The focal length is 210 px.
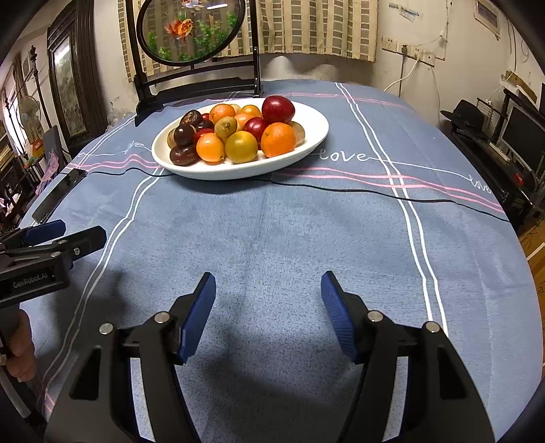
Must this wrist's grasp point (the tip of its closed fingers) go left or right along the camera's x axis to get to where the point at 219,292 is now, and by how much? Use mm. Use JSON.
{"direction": "left", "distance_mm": 38}

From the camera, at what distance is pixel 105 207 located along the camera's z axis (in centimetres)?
22.4

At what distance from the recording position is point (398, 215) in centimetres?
17.9

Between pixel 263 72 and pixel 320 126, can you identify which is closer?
pixel 320 126

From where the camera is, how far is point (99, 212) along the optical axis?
217 millimetres

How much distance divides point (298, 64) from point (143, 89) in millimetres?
808

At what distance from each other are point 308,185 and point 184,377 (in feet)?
0.680

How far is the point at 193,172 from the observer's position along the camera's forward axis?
19.5 cm

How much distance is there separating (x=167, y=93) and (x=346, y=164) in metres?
0.534

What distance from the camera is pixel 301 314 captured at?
5.16 inches

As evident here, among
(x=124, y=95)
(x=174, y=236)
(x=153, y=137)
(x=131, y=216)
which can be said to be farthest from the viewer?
(x=124, y=95)

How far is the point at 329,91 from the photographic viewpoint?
1.471ft

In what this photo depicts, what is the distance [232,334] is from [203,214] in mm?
120

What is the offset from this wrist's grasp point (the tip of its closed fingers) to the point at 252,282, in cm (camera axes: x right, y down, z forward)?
(-1.4, 0.8, 2.1)

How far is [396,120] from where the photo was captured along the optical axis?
32.9 centimetres

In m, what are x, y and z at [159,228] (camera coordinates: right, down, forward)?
(-0.112, 0.006, 0.193)

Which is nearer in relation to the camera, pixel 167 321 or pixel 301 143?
pixel 167 321

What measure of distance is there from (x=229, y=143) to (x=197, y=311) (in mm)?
195

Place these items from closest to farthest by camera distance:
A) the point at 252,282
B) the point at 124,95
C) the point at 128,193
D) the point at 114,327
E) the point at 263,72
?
the point at 114,327, the point at 252,282, the point at 128,193, the point at 263,72, the point at 124,95

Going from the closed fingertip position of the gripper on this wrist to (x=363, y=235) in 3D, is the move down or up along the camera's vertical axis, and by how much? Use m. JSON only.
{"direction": "up", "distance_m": 0.025}

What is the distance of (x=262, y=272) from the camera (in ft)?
0.510

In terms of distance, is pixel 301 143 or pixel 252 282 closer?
pixel 252 282

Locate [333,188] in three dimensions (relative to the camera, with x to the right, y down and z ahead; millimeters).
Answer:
(67, -35, 211)

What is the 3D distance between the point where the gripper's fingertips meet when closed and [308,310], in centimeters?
3.5

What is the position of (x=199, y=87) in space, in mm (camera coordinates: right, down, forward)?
(-188, -364, 456)

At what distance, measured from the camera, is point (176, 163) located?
0.798ft

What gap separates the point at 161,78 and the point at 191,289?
0.579 meters
